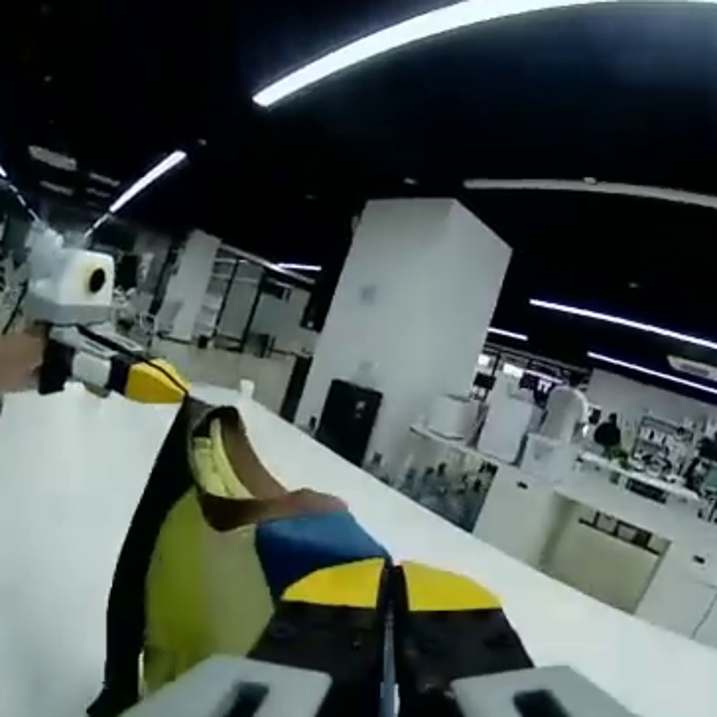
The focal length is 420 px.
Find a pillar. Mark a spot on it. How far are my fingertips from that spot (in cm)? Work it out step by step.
Where the fingertips would meet: at (418, 537), depth ≈ 12.8 cm
Pillar: at (424, 270), depth ≈ 310.2 cm
Ahead = object depth − fingertip depth = 310.2 − 12.8 = 297.4 cm
Right of the fingertips ≈ 29.5 cm
Down from the fingertips ≈ -79.2 cm
Total distance = √(ahead² + right² + down²) = √(297.4² + 29.5² + (-79.2)²) = 309.2 cm
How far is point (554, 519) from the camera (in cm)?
244.5
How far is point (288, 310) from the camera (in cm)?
570.5
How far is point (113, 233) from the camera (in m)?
5.019
